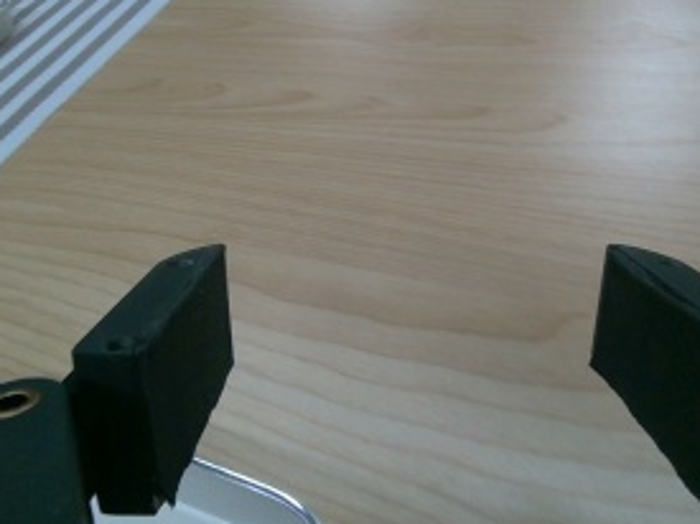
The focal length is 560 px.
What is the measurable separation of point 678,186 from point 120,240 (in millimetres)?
215

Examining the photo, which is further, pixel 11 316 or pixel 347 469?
pixel 11 316

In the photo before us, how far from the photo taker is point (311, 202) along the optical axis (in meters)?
0.221

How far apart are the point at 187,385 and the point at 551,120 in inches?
7.75

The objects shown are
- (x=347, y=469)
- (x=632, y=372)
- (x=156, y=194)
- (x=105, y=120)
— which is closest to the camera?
(x=632, y=372)

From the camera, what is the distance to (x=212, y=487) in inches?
5.93

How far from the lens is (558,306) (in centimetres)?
17.3

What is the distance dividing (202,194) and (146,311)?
0.167 metres

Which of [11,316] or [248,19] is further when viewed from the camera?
[248,19]

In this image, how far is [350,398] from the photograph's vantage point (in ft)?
0.549

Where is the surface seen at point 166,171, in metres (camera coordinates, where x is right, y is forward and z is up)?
(-0.082, 0.250, 0.041)

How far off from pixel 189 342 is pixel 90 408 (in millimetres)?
16

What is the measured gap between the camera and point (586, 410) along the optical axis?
0.152 m

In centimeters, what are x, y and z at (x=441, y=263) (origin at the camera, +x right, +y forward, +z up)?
(3.2, 19.2, 0.0)

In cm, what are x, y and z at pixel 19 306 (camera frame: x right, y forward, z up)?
(-12.6, 21.5, -1.7)

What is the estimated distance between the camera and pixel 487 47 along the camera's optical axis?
26.8 centimetres

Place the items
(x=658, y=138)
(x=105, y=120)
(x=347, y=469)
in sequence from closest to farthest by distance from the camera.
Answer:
1. (x=347, y=469)
2. (x=658, y=138)
3. (x=105, y=120)

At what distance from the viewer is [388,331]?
0.179 metres

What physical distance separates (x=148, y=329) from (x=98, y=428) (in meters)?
0.013

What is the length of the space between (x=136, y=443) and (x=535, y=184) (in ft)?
0.575

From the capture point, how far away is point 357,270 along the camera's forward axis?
196 mm

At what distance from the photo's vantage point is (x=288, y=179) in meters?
0.232

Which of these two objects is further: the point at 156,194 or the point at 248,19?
the point at 248,19
